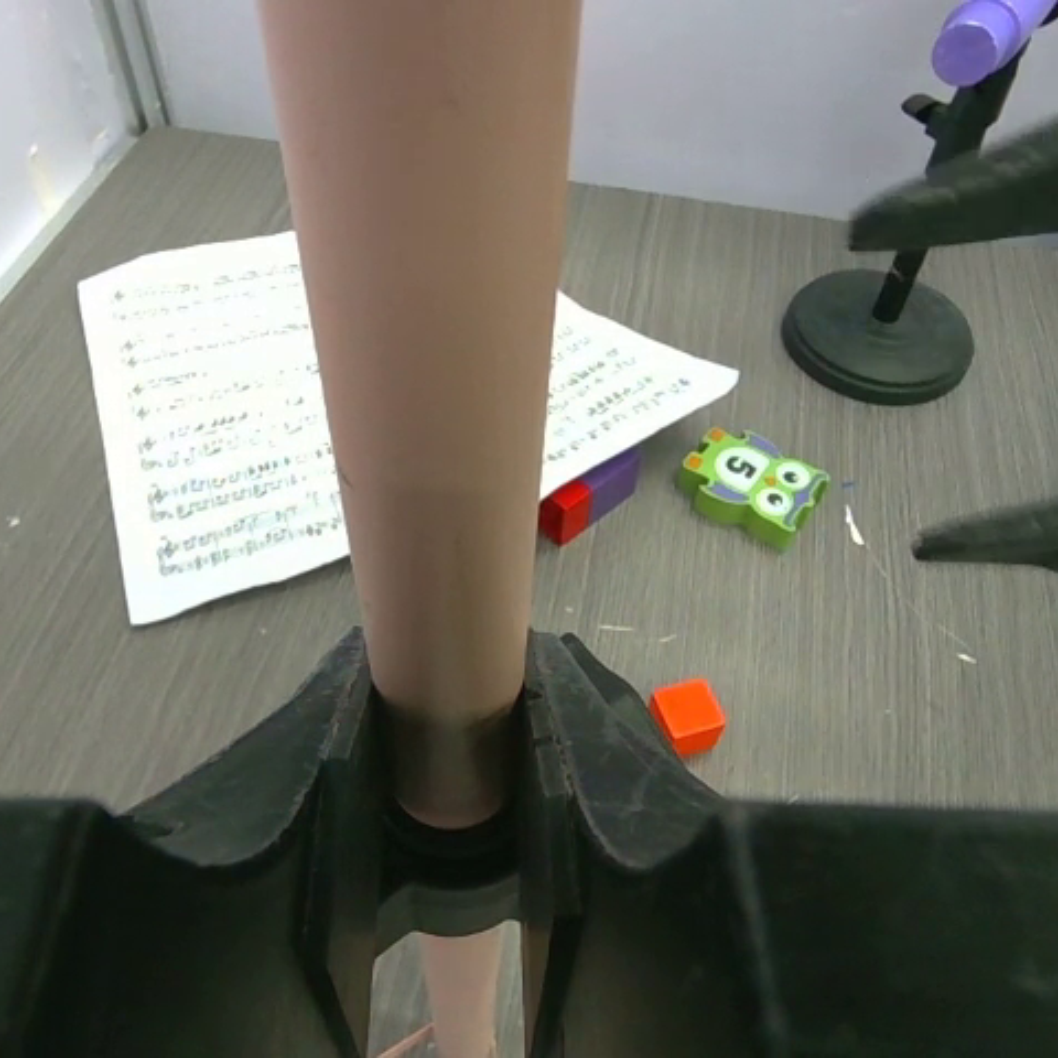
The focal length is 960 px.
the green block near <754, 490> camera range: 50.3 cm
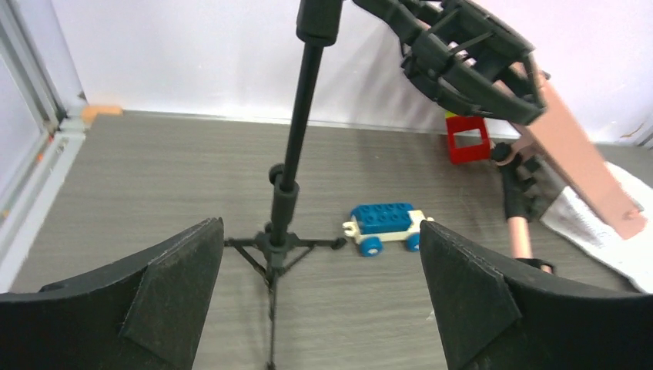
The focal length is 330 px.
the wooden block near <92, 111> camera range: 49.6 cm
